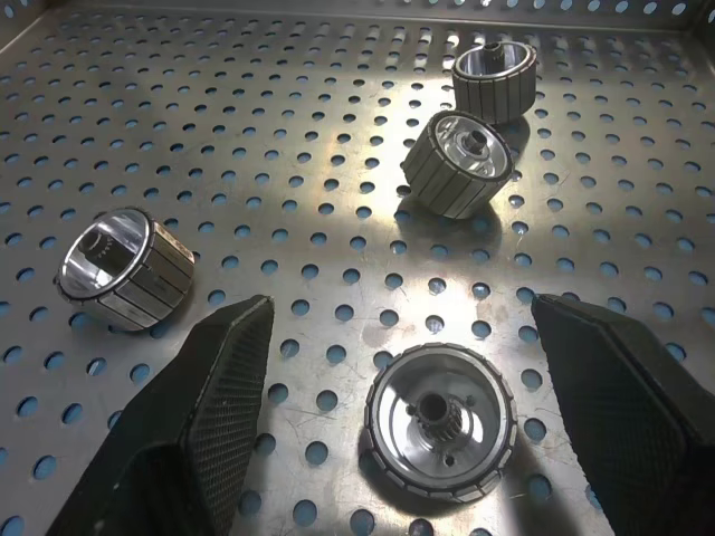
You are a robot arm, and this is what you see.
Does the gap between the lens and the spot at [518, 262] exceed 8 centimeters? Yes
How do the spot at [409, 436] and the spot at [565, 180] compare, which is closer to the camera? The spot at [409, 436]
Could you figure out which of the spot at [108, 65] and the spot at [189, 124] is farther away? The spot at [108, 65]
What's the range from the camera to the spot at [264, 27] (cm)? About 27.4 centimeters
Tell me the distance from the viewpoint to the spot at [261, 76]. Give it in cm. About 24.3 centimeters
